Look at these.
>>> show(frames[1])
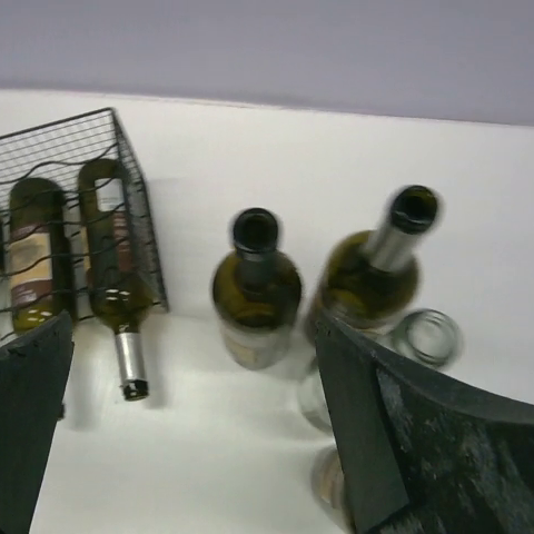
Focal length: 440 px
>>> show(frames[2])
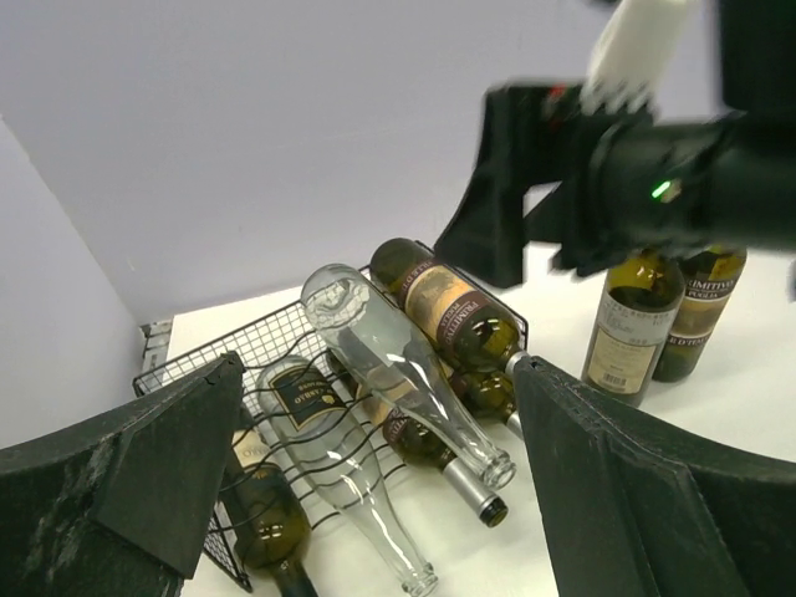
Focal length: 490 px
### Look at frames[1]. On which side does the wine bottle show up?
left

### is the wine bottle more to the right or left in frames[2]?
left

